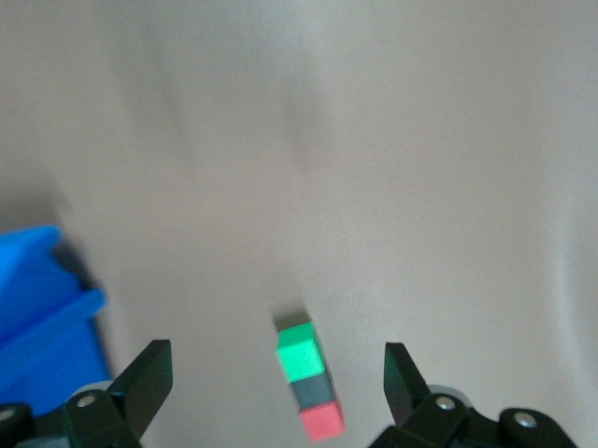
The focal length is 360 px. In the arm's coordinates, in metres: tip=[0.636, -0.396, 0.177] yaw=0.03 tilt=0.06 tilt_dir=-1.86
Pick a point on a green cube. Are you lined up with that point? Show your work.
Green cube: pixel (297, 350)
Spot straight below the gripper: (294, 266)
Offset right in the picture ≈ 0.002 m
Offset up in the picture ≈ -0.067 m
Picture right, in the arm's axes = (cos(yaw), sin(yaw)) = (cos(0.03), sin(0.03)) = (1.000, 0.030)
Picture up, in the arm's axes = (-sin(yaw), cos(yaw)) = (-0.030, 1.000)
Move = offset right × picture right + offset up × picture up = 0.002 × (1.000, 0.030) + (-0.067) × (-0.030, 1.000) = (0.004, -0.067) m
Goal = tip + move = (0.636, -0.396) + (0.004, -0.067) = (0.640, -0.463) m
Length of the move = √(0.004² + (-0.067)²) = 0.067 m
Lined up (within 0.02 m)? 0.067 ≥ 0.02, so no
